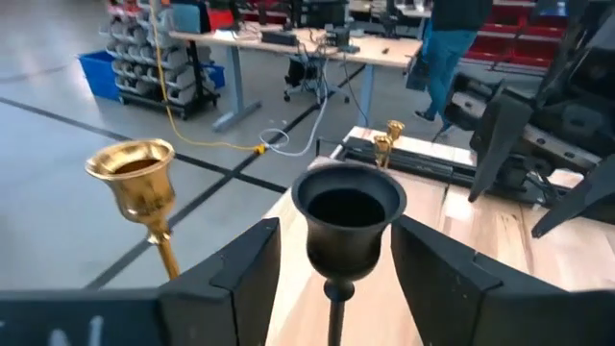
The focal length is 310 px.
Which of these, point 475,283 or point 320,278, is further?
point 320,278

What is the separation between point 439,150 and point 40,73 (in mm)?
4801

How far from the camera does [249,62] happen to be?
4.342m

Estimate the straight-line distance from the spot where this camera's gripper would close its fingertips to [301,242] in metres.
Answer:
0.247

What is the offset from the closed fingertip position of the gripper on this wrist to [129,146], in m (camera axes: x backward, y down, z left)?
(-0.024, -0.032, 0.088)

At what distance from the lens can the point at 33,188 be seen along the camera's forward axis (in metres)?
1.980

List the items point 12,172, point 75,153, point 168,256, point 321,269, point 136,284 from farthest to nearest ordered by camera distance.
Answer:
point 75,153, point 12,172, point 136,284, point 168,256, point 321,269

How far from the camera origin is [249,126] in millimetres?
2800

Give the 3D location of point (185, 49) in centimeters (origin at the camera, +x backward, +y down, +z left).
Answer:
(-268.0, -109.4, 107.6)

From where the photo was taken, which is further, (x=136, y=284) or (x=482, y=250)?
(x=136, y=284)

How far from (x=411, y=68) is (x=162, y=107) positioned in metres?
2.293

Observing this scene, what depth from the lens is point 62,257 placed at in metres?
1.545

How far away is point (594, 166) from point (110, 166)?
0.294 m

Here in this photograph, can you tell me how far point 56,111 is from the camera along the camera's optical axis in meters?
2.911

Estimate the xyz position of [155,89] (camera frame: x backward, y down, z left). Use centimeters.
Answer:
(-290.1, -80.6, 145.3)

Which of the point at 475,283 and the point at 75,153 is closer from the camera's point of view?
the point at 475,283

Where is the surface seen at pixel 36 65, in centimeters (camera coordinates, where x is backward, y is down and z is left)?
(-395.7, -141.2, 352.2)

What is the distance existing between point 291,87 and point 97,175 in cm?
350.5

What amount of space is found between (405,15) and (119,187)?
13.641 feet

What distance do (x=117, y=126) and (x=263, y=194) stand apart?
1.661 m

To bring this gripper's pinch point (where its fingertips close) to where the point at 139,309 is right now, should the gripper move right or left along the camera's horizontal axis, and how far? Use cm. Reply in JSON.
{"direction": "left", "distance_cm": 3.0}

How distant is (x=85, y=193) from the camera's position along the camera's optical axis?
1954 millimetres

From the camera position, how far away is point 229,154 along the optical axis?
94.60 inches

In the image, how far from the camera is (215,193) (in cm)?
199.7

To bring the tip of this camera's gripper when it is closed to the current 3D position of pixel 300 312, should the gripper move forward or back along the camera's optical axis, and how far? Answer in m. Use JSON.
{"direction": "forward", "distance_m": 0.169}

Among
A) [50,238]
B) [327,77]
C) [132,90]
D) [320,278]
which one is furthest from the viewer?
[327,77]

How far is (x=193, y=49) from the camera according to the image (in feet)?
8.825
